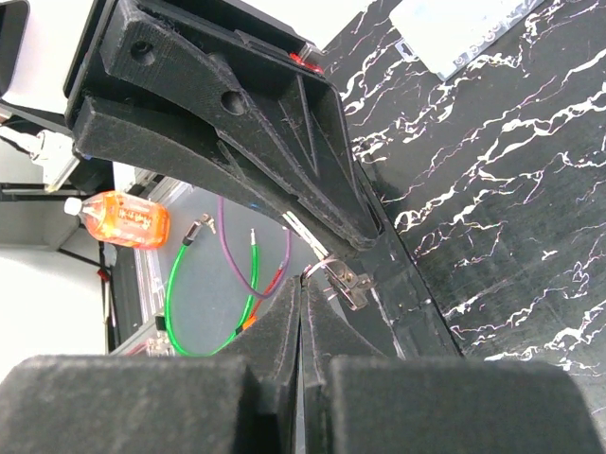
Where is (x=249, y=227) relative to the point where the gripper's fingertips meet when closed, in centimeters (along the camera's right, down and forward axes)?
(-9.5, -2.0, 58.9)

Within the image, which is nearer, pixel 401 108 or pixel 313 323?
pixel 313 323

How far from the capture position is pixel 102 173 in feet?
4.59

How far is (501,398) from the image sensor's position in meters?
0.03

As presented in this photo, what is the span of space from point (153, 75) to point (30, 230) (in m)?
2.58

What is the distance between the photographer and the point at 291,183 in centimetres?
16.2

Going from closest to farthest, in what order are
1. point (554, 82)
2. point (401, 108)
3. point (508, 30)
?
point (554, 82)
point (508, 30)
point (401, 108)

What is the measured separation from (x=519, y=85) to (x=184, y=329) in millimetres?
681

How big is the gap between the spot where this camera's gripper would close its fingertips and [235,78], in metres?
0.08

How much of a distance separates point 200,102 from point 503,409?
140 millimetres

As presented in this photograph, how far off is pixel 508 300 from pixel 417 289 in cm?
10.8

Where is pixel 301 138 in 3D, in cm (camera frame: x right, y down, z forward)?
(-0.1, -3.8, 17.6)

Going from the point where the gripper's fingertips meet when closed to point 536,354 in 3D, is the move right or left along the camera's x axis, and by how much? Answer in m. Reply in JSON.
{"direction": "right", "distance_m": 0.237}

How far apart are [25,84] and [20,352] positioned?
2460mm

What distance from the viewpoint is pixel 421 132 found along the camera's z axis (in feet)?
1.84

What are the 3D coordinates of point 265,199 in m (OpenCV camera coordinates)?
(-0.015, -0.011, 0.169)

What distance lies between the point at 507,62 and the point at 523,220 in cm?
20.5

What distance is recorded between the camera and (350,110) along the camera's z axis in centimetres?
65.4

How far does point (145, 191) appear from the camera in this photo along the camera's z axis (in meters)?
1.02

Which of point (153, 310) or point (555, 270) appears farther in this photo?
point (153, 310)

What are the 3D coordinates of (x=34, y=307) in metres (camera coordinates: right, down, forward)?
(-1.475, 0.445, 2.241)

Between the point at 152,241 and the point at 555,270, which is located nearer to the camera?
the point at 555,270

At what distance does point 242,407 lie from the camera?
1.50 inches

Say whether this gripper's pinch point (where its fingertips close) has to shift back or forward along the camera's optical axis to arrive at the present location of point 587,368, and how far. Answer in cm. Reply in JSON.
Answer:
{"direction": "forward", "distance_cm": 23.2}

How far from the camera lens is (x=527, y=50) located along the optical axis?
1.615 ft

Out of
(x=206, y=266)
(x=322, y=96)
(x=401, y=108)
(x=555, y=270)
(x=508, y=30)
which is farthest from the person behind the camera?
(x=206, y=266)

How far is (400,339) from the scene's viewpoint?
1.666ft
